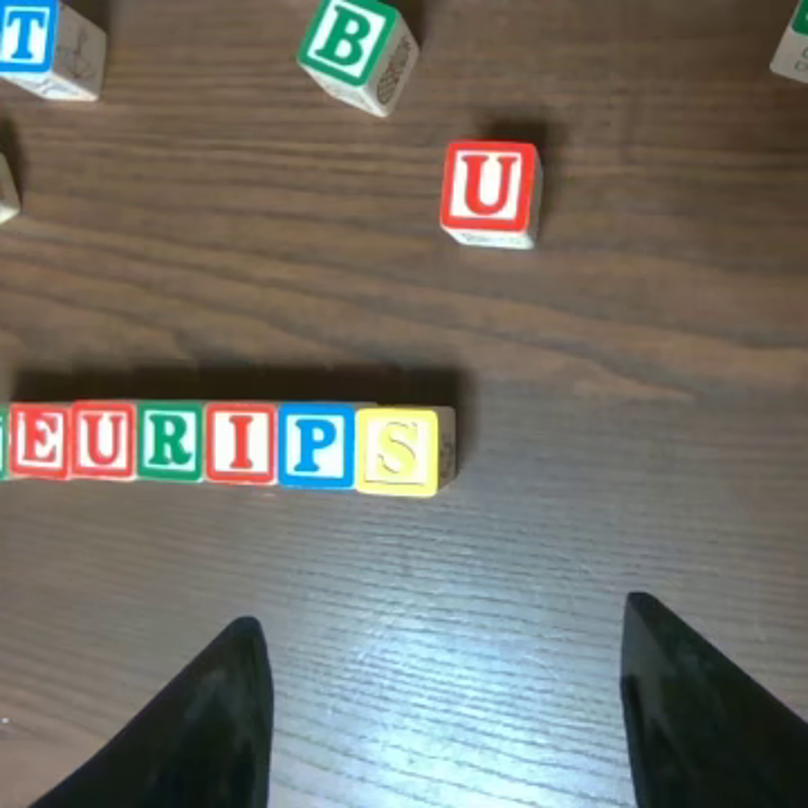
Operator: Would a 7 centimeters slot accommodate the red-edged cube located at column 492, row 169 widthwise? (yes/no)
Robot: yes
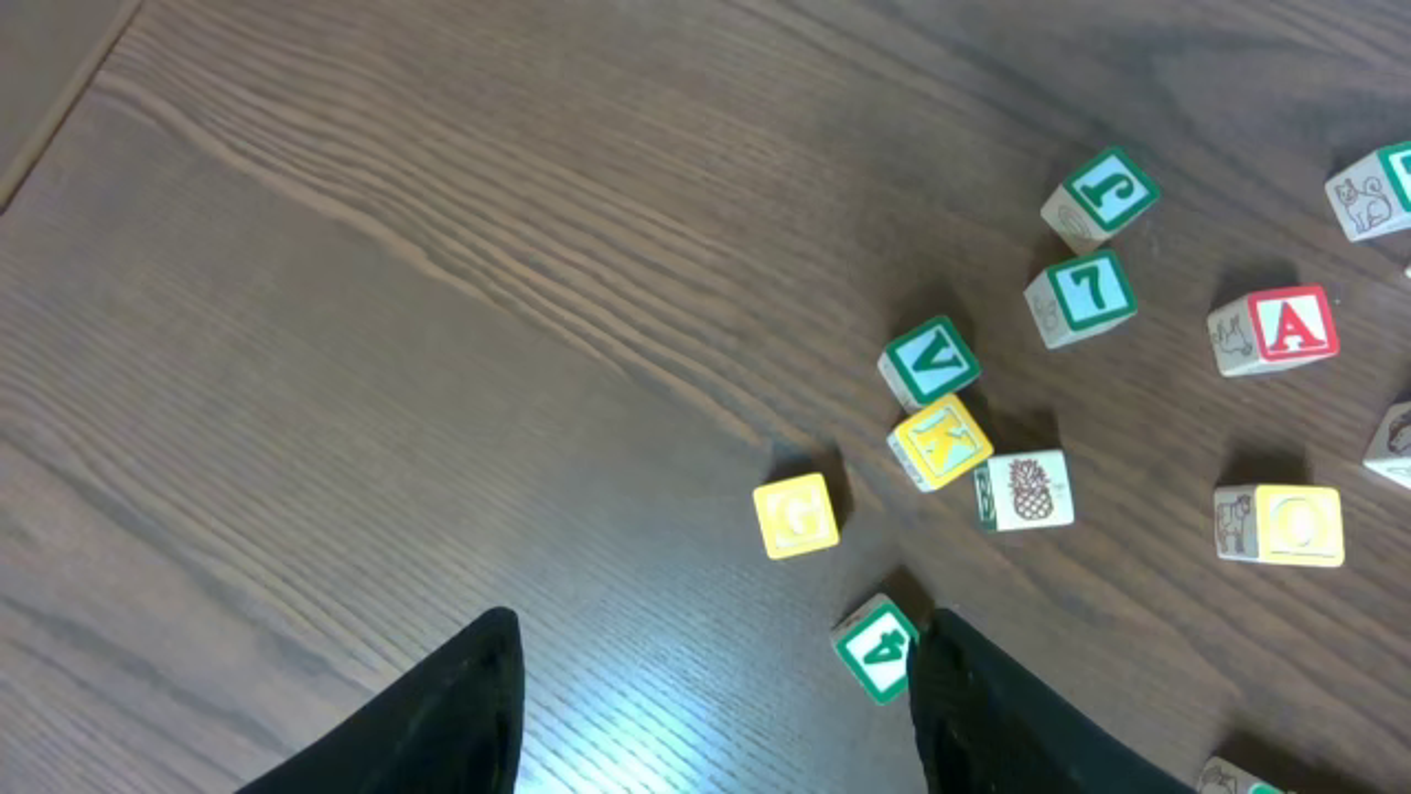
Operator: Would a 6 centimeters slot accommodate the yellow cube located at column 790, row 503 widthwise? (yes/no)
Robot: yes
